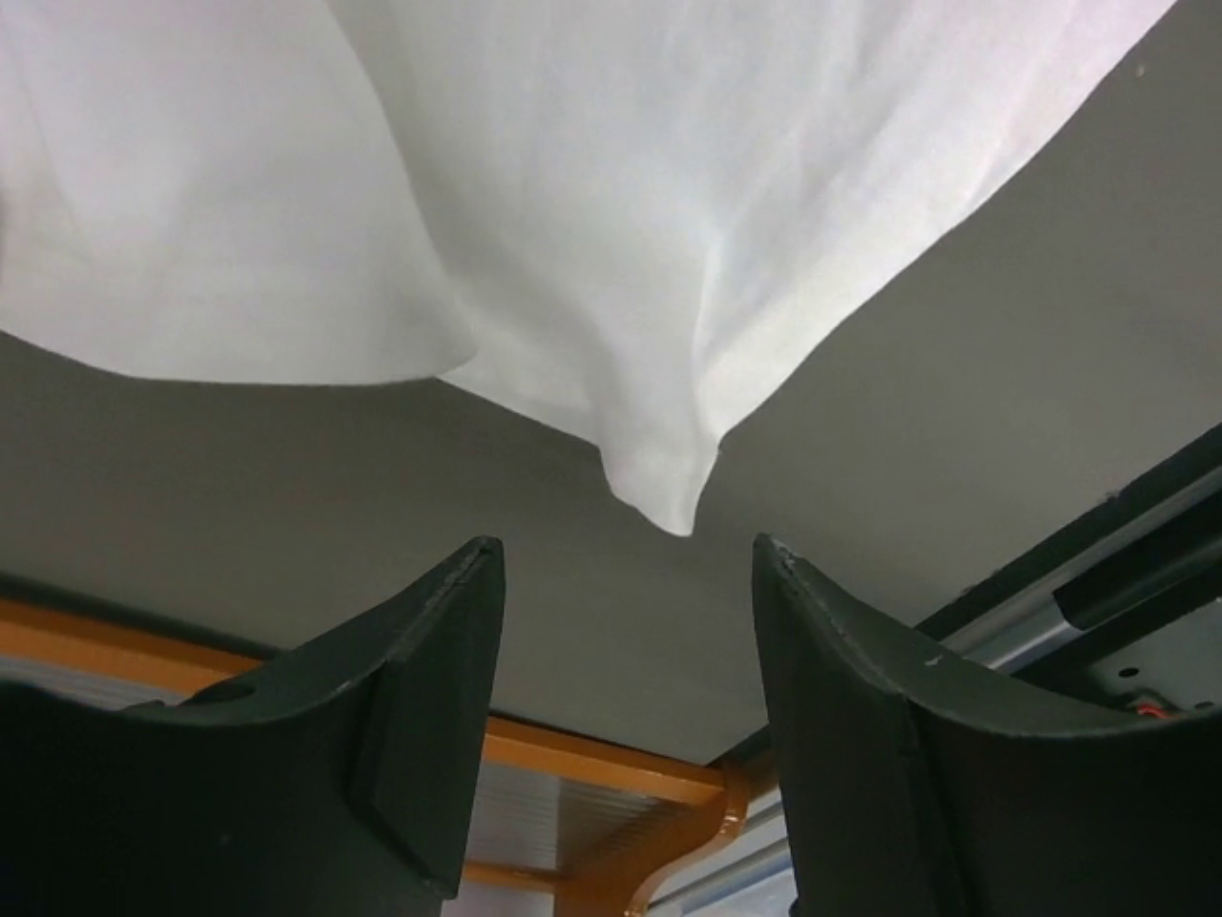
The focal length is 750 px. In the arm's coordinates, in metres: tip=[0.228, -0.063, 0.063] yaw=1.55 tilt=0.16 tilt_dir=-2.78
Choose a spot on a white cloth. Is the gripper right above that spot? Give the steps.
White cloth: pixel (659, 191)
Spot straight below the gripper: (634, 454)
Error right in the picture ≈ 0.004 m
Error up in the picture ≈ 0.056 m
Picture right, in the arm's axes = (cos(yaw), sin(yaw)) = (cos(1.55), sin(1.55)) = (0.021, 1.000)
Picture up, in the arm's axes = (-sin(yaw), cos(yaw)) = (-1.000, 0.021)
Move = error right * picture right + error up * picture up = 0.004 * (0.021, 1.000) + 0.056 * (-1.000, 0.021) = (-0.056, 0.005) m
Goal = tip + move = (0.228, -0.063) + (-0.056, 0.005) = (0.172, -0.058) m
Distance to move = sqrt((-0.056)^2 + 0.005^2) = 0.056 m
Lined up (within 0.02 m)? 0.056 >= 0.02, so no
